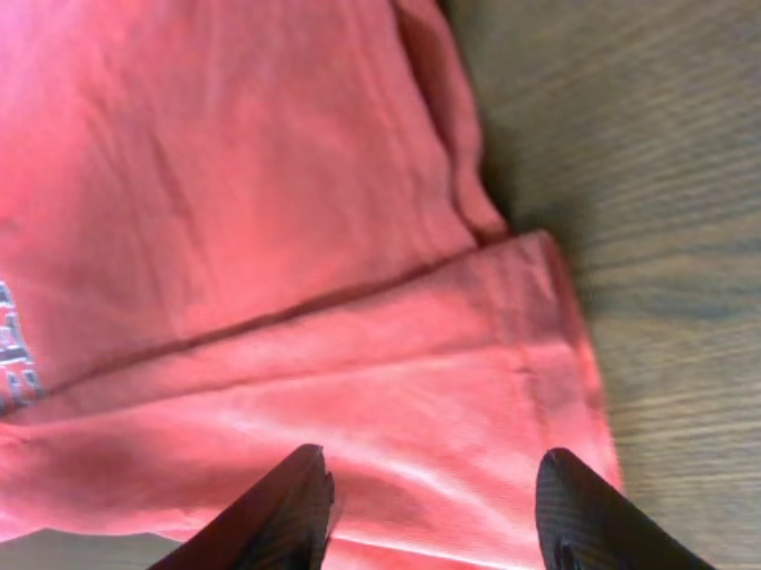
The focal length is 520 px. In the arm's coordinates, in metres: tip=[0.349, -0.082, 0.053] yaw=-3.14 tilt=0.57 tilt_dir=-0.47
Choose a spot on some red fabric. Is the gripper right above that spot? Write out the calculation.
Red fabric: pixel (205, 187)
Going straight down, the gripper lands at: (535, 376)
Offset right in the picture ≈ -0.132 m
Offset up in the picture ≈ 0.052 m
Picture right, in the arm's axes = (cos(yaw), sin(yaw)) = (cos(-3.14), sin(-3.14)) = (-1.000, -0.002)
Picture up, in the arm's axes = (-sin(yaw), cos(yaw)) = (0.002, -1.000)
Move = offset right × picture right + offset up × picture up = -0.132 × (-1.000, -0.002) + 0.052 × (0.002, -1.000) = (0.132, -0.052) m
Goal = tip + move = (0.349, -0.082) + (0.132, -0.052) = (0.481, -0.134) m
Length of the move = √(0.132² + (-0.052)²) = 0.142 m
Lined up (within 0.02 m)? 0.142 ≥ 0.02, so no
